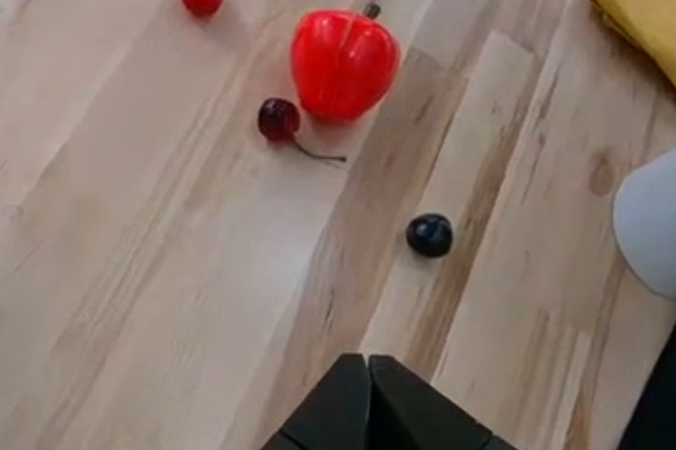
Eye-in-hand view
In image coordinates, is the dark cherry located right or left of the dark berry? Answer: left
Which direction in the image, down or up, should the dark cherry be moved toward the dark berry? Answer: down
quick one: in the image, would the dark berry go down or up to get to the red pepper? Answer: up
Assess: is the red pepper narrow enough for a finger spread of 4 centimeters? Answer: no
